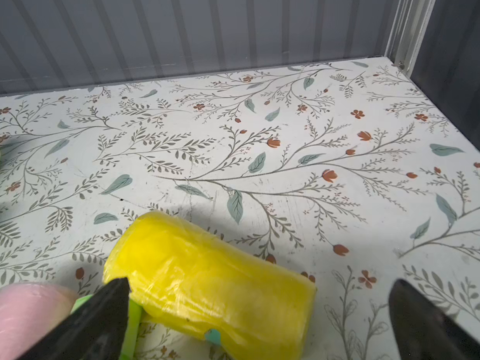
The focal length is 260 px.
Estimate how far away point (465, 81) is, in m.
0.346
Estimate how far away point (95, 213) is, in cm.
24.8
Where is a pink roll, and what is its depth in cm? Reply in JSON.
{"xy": [28, 307], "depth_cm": 15.0}
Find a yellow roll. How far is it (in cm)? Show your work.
Position in the image: (206, 289)
Edge pixels: (114, 247), (305, 337)
Size in the image = sqrt((305 - 114)^2 + (337 - 247)^2) = 211 px
Actual size: about 13.1 cm
Distance from the camera = focal length * actual size / size in the image = 260 * 13.1 / 211 = 16.1 cm
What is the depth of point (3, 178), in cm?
28.6
